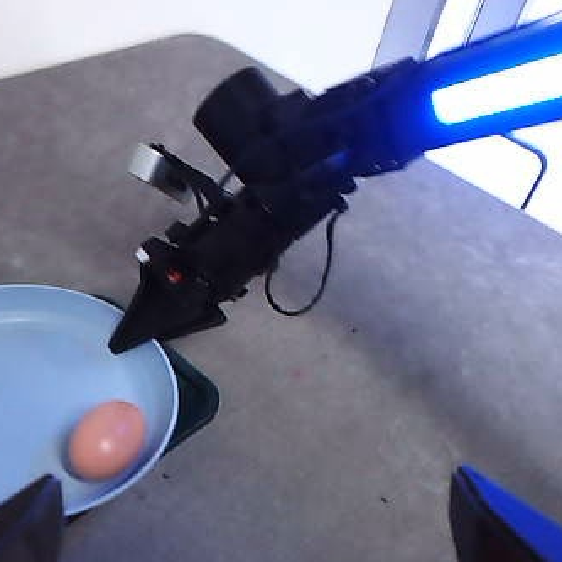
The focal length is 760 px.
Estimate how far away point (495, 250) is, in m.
0.908
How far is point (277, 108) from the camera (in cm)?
49.6
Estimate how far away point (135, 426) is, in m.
0.540
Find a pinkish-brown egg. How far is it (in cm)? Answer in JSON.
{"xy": [108, 434], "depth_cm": 52.3}
